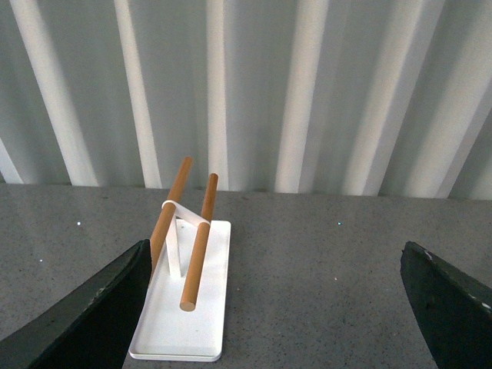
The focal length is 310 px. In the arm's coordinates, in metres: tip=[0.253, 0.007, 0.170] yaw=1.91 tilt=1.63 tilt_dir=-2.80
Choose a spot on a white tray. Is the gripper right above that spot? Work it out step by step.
White tray: at (170, 334)
Spot straight below the gripper: below the image
Offset right in the image ≈ -0.095 m
Offset up in the image ≈ 0.177 m
Image right, in the arm's axes = (cos(yaw), sin(yaw)) = (cos(1.91), sin(1.91)) = (-0.333, 0.943)
Image up, in the arm's axes = (-sin(yaw), cos(yaw)) = (-0.943, -0.333)
Move = offset right × image right + offset up × image up = -0.095 × (-0.333, 0.943) + 0.177 × (-0.943, -0.333) = (-0.135, -0.149) m
New position = tip + move = (0.253, 0.007) + (-0.135, -0.149) = (0.118, -0.142) m
Distance to move = √((-0.135)² + (-0.149)²) = 0.201 m
Lined up (within 0.02 m)? 0.201 ≥ 0.02, so no
